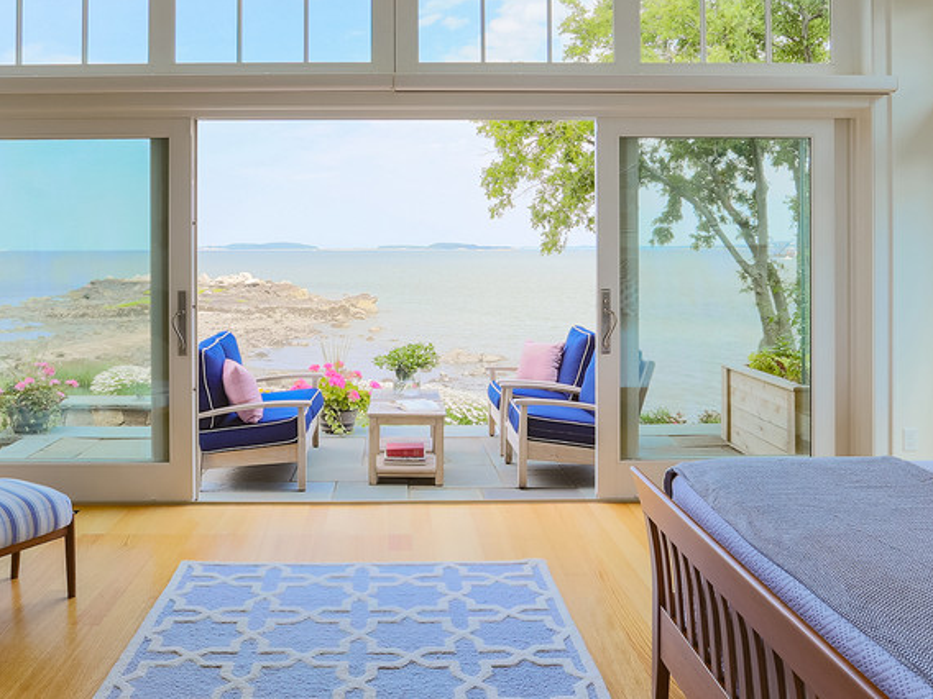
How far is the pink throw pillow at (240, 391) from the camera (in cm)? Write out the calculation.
Edge pixels: (229, 358), (252, 423)
True span ~ 39.2 cm
Apparent span = sqrt((252 - 229)**2 + (423 - 358)**2) = 69 px
Focal length ~ 850 px
Distance from the camera = focal length * true span / apparent span = 850 * 39.2 / 69 = 482.9 cm
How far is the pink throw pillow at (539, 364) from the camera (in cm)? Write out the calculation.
Edge pixels: (518, 364), (560, 363)
True span ~ 28.4 cm
Apparent span = sqrt((560 - 518)**2 + (364 - 363)**2) = 42 px
Distance from the camera = focal length * true span / apparent span = 850 * 28.4 / 42 = 574.8 cm
